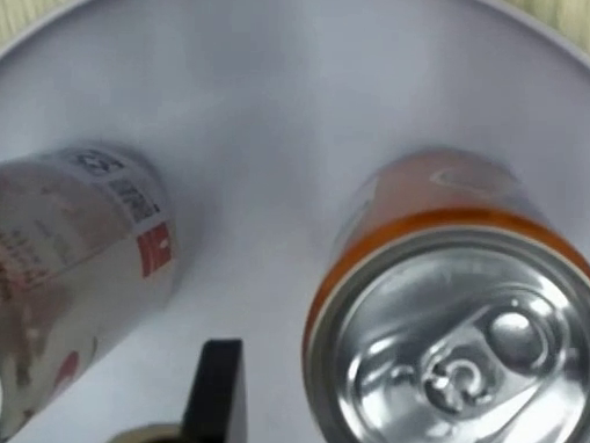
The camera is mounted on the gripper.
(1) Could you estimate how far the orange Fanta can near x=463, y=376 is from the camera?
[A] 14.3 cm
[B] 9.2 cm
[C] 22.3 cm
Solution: [A] 14.3 cm
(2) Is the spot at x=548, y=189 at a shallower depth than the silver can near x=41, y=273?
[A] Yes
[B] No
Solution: [B] No
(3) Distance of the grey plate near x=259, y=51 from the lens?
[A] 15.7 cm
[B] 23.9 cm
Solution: [B] 23.9 cm
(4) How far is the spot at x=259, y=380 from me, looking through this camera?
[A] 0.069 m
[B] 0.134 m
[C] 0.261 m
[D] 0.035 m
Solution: [C] 0.261 m
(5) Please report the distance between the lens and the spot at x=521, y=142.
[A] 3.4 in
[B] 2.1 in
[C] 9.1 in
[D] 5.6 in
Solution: [C] 9.1 in
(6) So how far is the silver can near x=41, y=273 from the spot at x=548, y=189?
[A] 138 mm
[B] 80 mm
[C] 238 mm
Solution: [A] 138 mm
